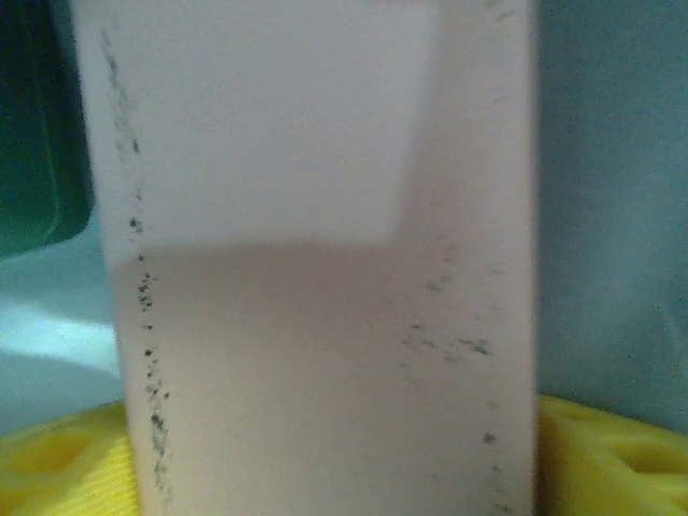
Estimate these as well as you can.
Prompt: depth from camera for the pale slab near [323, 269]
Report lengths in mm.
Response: 67

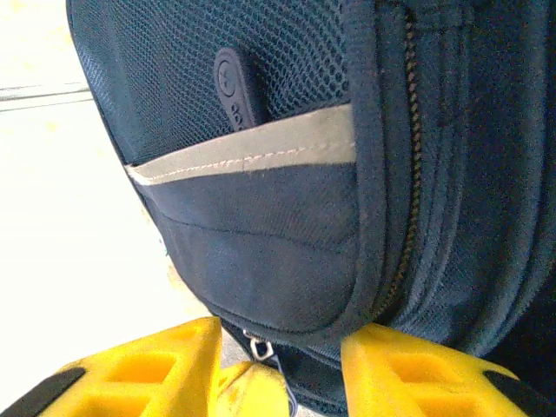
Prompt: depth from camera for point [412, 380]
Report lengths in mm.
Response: 72

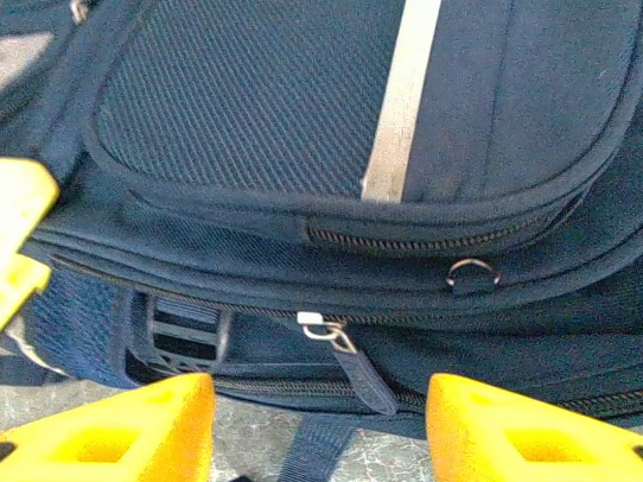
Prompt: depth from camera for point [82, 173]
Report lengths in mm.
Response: 166

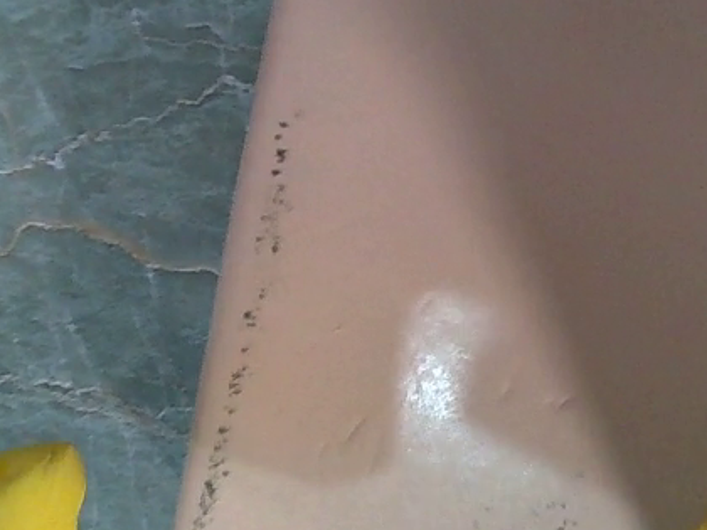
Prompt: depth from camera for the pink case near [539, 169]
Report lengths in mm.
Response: 70

